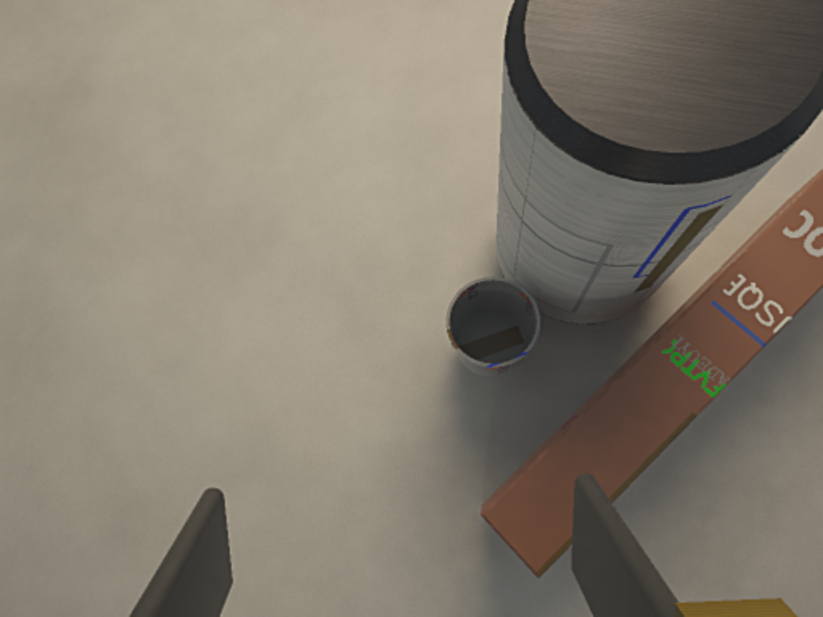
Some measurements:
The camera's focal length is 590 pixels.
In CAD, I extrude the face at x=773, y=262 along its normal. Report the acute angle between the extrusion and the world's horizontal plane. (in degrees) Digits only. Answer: 90
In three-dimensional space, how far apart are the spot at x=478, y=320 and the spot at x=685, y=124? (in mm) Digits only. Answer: 126
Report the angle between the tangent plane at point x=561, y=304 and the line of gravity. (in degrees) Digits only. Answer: 0
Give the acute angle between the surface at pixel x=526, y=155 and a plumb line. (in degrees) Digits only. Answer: 0
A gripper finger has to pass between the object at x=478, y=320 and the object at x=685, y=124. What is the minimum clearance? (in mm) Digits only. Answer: 4
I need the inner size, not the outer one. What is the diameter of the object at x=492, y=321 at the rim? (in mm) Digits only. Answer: 29
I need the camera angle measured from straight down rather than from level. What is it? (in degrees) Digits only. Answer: 17
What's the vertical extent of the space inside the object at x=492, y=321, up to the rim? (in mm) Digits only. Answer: 32
